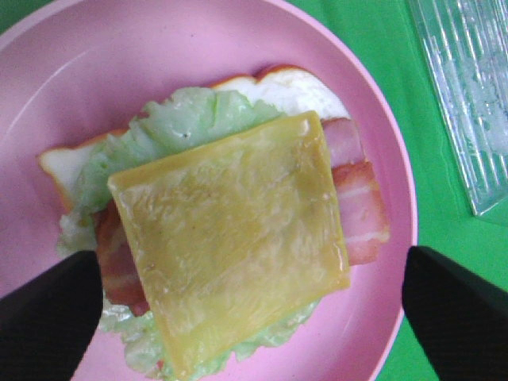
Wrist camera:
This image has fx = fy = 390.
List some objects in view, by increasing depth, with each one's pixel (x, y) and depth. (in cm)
1. bacon slice: [121, 284]; 14.0 cm
2. yellow cheese slice: [229, 237]; 14.9 cm
3. pink plate: [72, 71]; 15.1 cm
4. green lettuce leaf: [192, 117]; 15.5 cm
5. white bread slice: [293, 90]; 17.7 cm
6. bacon slice: [342, 136]; 18.3 cm
7. bacon slice: [365, 222]; 19.0 cm
8. clear plastic tray: [465, 42]; 25.9 cm

